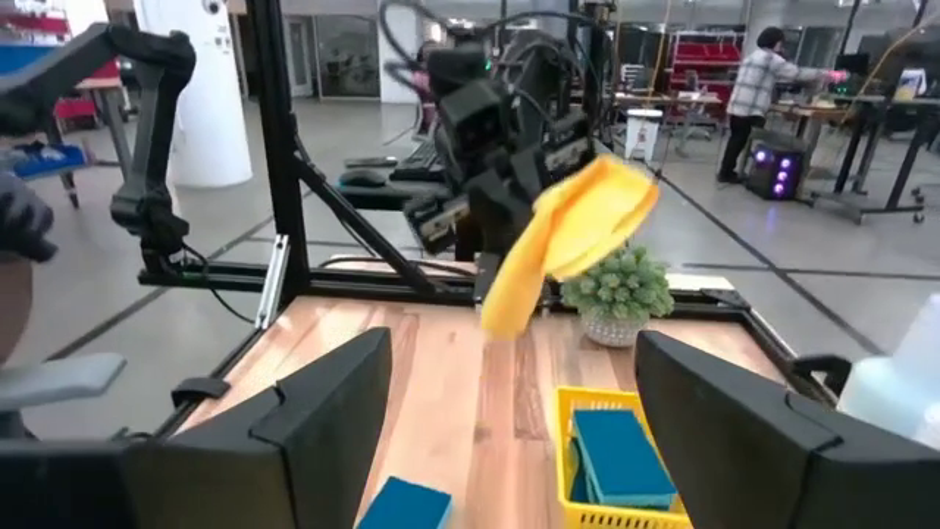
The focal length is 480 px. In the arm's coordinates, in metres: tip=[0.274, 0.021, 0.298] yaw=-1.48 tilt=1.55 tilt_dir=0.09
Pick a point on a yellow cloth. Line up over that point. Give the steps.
Yellow cloth: at (592, 207)
Going straight down, the gripper lands: below the image
Offset right in the image ≈ 0.073 m
Offset up in the image ≈ 0.219 m
Image right, in the arm's axes = (cos(yaw), sin(yaw)) = (cos(-1.48), sin(-1.48)) = (0.091, -0.996)
Image up, in the arm's axes = (-sin(yaw), cos(yaw)) = (0.996, 0.091)
Move = offset right × image right + offset up × image up = 0.073 × (0.091, -0.996) + 0.219 × (0.996, 0.091) = (0.225, -0.053) m
Goal = tip + move = (0.274, 0.021) + (0.225, -0.053) = (0.499, -0.032) m
Length of the move = √(0.225² + (-0.053)²) = 0.231 m
Lined up to begin with (within 0.02 m)? 0.231 ≥ 0.02, so no
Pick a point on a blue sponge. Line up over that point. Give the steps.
Blue sponge: at (409, 506)
Going straight down, the gripper lands: below the image
Offset right in the image ≈ -0.054 m
Offset up in the image ≈ 0.218 m
Image right, in the arm's axes = (cos(yaw), sin(yaw)) = (cos(-1.48), sin(-1.48)) = (0.091, -0.996)
Image up, in the arm's axes = (-sin(yaw), cos(yaw)) = (0.996, 0.091)
Move = offset right × image right + offset up × image up = -0.054 × (0.091, -0.996) + 0.218 × (0.996, 0.091) = (0.212, 0.074) m
Goal = tip + move = (0.274, 0.021) + (0.212, 0.074) = (0.486, 0.095) m
Length of the move = √(0.212² + 0.074²) = 0.225 m
Lined up to begin with (within 0.02 m)? 0.225 ≥ 0.02, so no
